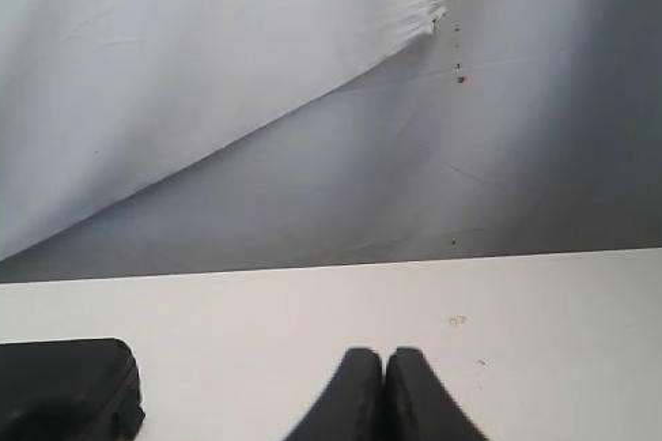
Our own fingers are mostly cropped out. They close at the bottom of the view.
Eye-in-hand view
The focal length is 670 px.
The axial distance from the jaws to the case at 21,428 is 25.3 cm.
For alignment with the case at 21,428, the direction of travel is left.
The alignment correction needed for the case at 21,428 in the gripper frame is 21.6 cm left and 17.8 cm down.
